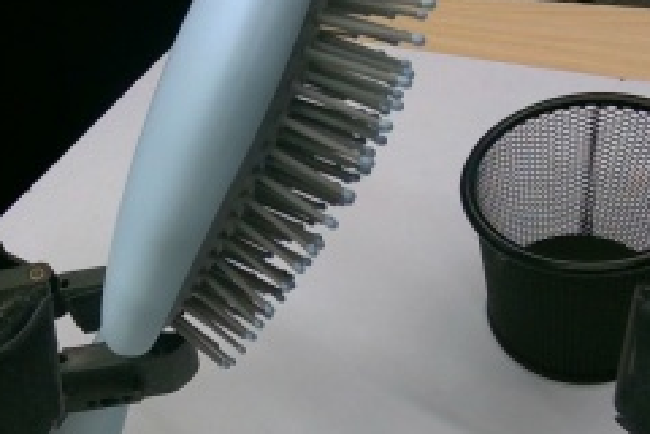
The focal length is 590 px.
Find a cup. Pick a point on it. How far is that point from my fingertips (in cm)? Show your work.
Where the fingertips would meet: pixel (329, 299), depth ≈ 11.2 cm
Cup: pixel (597, 174), depth ≈ 26.9 cm
Ahead = object depth - fingertip depth = 26.9 - 11.2 = 15.7 cm
Right of the fingertips ≈ 13.5 cm
Down from the fingertips ≈ -4.8 cm
Distance = √(ahead² + right² + down²) = √(15.7² + 13.5² + (-4.8)²) = 21.3 cm
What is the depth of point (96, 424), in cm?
18.9
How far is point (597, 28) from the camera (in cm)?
42.7
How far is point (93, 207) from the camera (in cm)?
47.5
